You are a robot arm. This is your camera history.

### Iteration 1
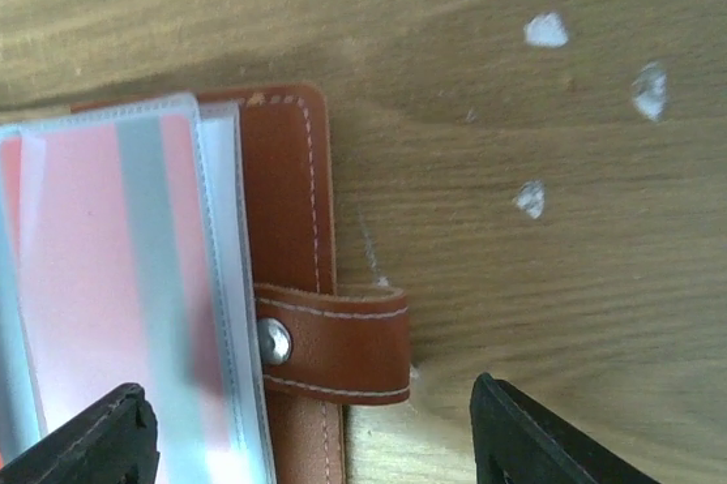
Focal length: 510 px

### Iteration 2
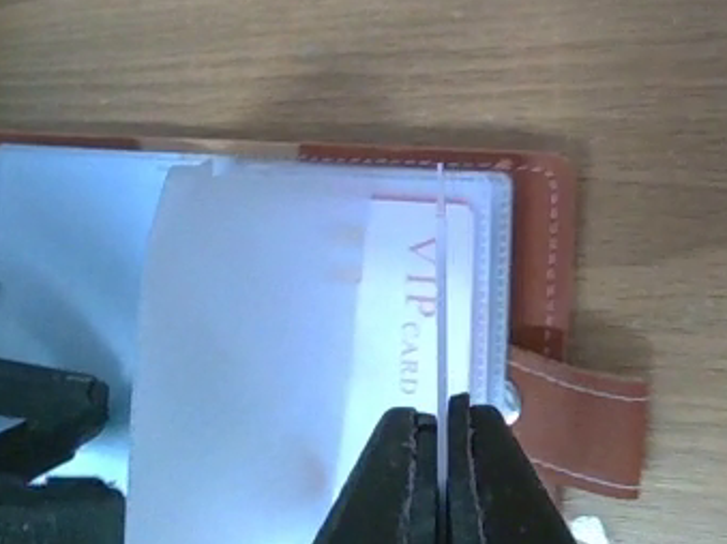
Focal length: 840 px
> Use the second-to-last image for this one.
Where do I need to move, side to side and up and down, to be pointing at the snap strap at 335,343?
Right by 4 mm / up by 10 mm
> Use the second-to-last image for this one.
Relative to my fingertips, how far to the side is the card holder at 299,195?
Left by 3 mm
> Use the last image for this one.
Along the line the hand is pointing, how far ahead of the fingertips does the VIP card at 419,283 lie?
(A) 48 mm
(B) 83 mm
A
